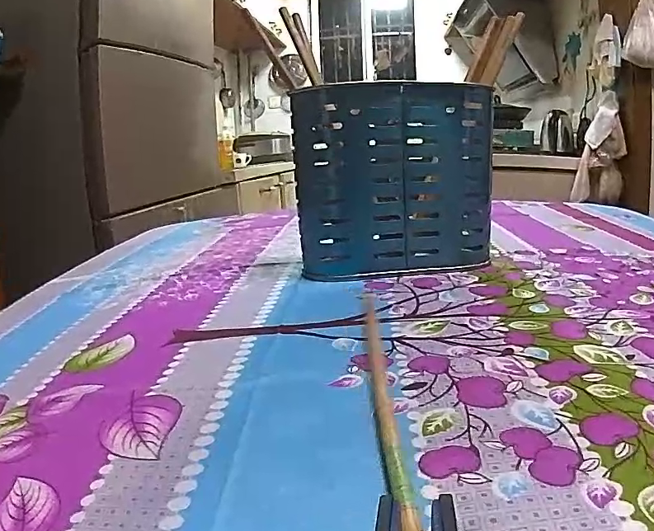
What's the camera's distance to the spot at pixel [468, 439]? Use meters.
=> roughly 0.159 m
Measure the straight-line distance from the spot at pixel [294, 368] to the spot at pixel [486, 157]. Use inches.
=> roughly 9.0 in
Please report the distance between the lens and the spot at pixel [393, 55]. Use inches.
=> roughly 142.4 in
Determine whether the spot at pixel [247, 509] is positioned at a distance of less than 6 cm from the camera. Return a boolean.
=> false
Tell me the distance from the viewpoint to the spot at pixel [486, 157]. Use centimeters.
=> roughly 36.5 cm
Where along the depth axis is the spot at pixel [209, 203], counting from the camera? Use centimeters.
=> roughly 135.9 cm
